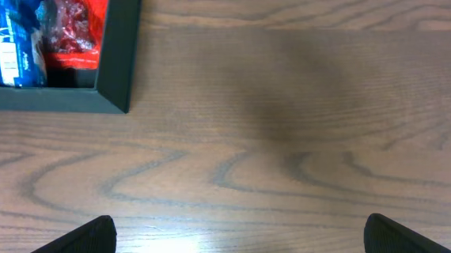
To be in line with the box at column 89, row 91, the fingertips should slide 0.143 m left.
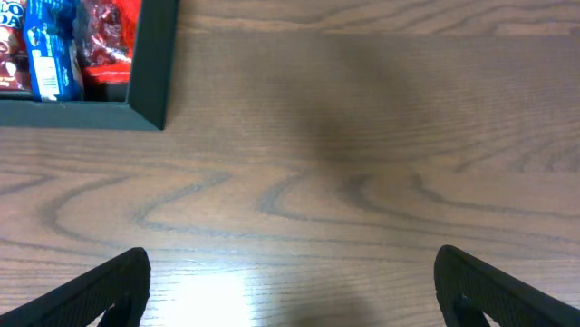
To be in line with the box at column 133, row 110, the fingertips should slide 0.139 m left.
